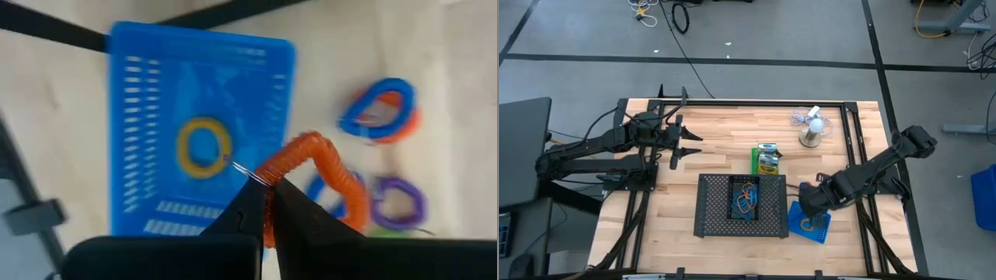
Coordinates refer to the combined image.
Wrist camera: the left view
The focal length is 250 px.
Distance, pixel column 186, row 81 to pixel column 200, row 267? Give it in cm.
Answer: Around 19.2 cm
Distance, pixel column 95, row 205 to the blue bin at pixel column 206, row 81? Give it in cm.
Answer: Around 16.3 cm
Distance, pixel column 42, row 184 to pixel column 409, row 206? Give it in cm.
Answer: Around 34.5 cm
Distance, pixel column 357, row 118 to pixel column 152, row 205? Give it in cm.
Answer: Around 18.9 cm
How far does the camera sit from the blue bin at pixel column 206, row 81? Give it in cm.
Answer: Around 20.8 cm
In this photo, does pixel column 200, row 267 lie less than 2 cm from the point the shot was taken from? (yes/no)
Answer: No
